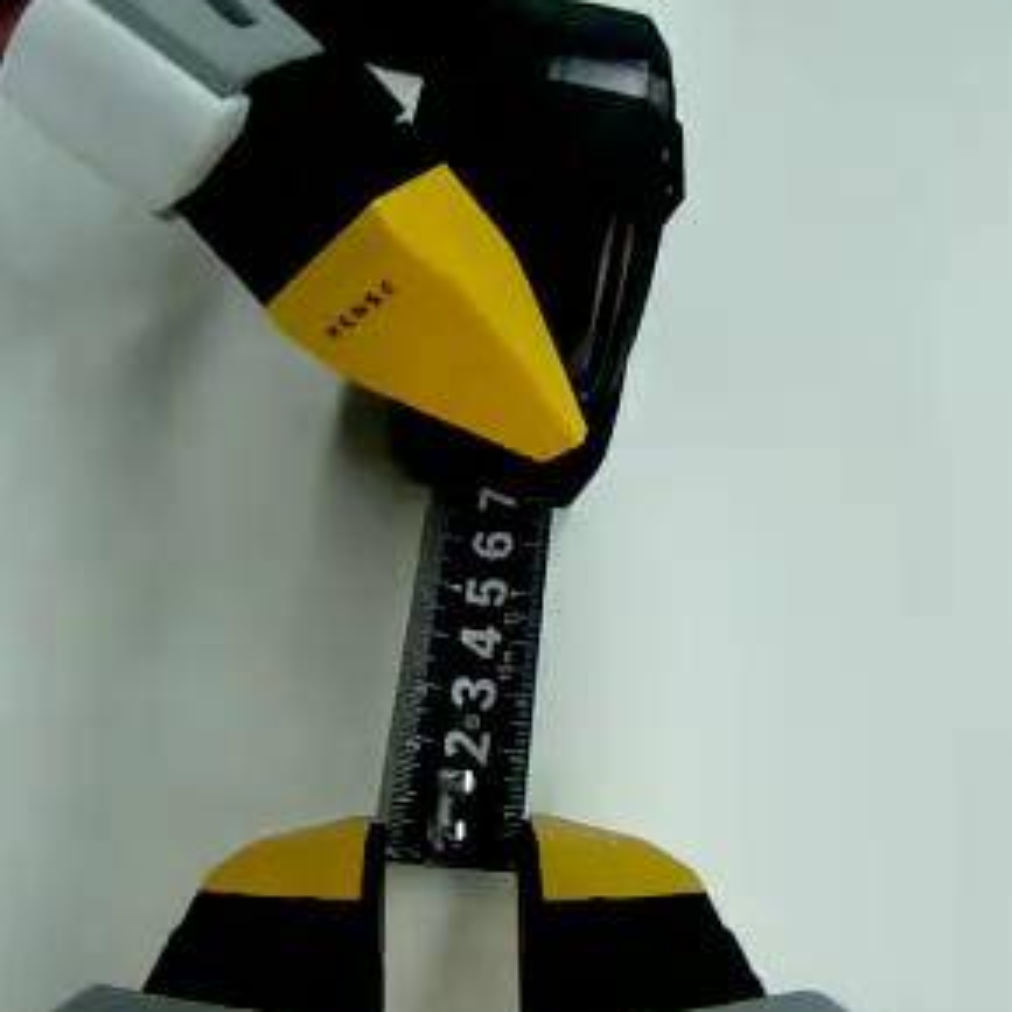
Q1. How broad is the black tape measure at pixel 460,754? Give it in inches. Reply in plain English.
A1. A gripper closing on the black tape measure at pixel 460,754 needs an opening of about 0.9 in.

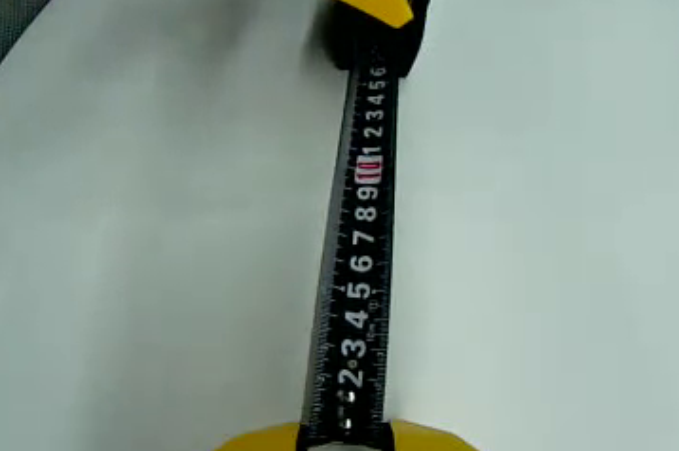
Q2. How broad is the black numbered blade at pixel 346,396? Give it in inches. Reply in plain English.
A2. A gripper closing on the black numbered blade at pixel 346,396 needs an opening of about 0.9 in.

